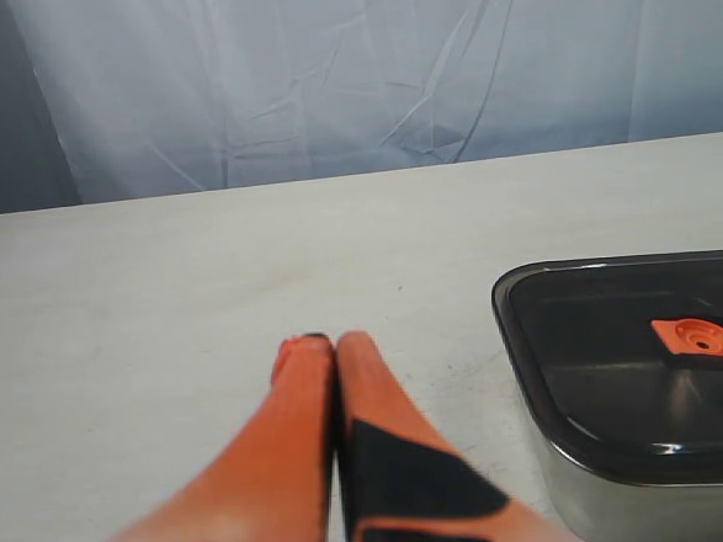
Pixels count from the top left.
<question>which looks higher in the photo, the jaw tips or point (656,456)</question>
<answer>The jaw tips.</answer>
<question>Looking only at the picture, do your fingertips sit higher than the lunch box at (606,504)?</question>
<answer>Yes.</answer>
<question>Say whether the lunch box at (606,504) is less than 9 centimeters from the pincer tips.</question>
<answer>No.</answer>
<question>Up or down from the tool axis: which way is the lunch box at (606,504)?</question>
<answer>Down.</answer>
